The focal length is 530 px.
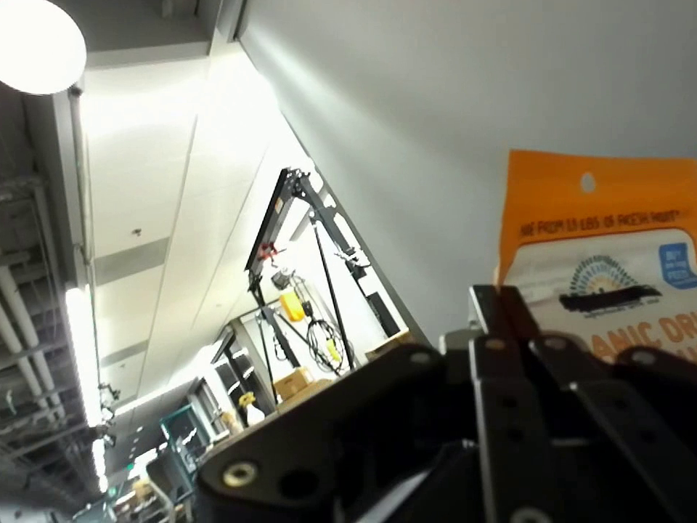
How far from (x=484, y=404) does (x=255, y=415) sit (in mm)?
6304

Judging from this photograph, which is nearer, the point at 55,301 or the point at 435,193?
the point at 435,193

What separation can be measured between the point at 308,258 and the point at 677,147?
11.820 feet

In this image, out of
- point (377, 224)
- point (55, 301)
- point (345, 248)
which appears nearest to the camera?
point (377, 224)

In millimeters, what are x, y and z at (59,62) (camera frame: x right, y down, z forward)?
(-826, -571, 1615)

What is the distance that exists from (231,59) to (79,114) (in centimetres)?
81.3

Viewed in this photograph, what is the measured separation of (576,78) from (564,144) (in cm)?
17.5

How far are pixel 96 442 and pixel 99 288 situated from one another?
306.6 cm

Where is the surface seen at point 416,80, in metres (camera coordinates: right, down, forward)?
(0.234, -0.617, 1.810)

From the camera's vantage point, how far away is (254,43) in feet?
8.79

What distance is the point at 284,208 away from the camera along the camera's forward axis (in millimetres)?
4364

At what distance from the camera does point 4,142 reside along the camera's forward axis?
330.5cm

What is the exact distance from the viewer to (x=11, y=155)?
133.92 inches

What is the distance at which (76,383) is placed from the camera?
7.06 meters

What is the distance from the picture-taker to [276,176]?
4457 mm

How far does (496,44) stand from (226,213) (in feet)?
11.21

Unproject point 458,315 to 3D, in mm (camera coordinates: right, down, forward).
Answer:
(423, 208, 2015)

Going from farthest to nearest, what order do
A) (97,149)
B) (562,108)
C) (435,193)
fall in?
(97,149), (435,193), (562,108)

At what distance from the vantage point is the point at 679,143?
47.04 inches

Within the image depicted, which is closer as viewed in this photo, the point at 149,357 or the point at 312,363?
the point at 312,363

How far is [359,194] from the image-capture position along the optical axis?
2349mm

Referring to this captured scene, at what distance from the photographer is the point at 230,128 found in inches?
139.97

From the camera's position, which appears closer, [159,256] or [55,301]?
[159,256]
